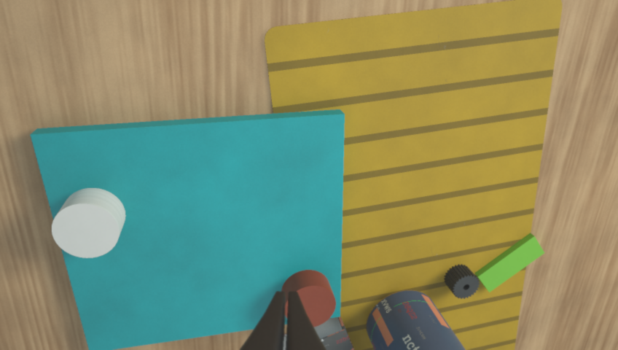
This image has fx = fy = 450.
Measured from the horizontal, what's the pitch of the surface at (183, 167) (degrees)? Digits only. 0
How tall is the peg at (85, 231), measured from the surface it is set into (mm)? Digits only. 23
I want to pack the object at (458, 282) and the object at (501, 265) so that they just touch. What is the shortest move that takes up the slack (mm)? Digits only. 5
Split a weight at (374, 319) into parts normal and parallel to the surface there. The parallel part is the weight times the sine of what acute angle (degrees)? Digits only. 90
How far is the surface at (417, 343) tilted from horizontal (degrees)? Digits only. 90
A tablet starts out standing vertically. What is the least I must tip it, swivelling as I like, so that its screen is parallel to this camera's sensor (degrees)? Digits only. 64
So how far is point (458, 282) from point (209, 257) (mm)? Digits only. 212
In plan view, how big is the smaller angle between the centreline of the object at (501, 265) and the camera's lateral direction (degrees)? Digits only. 37
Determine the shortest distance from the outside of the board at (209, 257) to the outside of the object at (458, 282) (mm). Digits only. 99
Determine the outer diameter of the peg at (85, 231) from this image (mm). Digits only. 39
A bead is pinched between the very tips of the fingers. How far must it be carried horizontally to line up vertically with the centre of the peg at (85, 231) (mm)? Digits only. 120
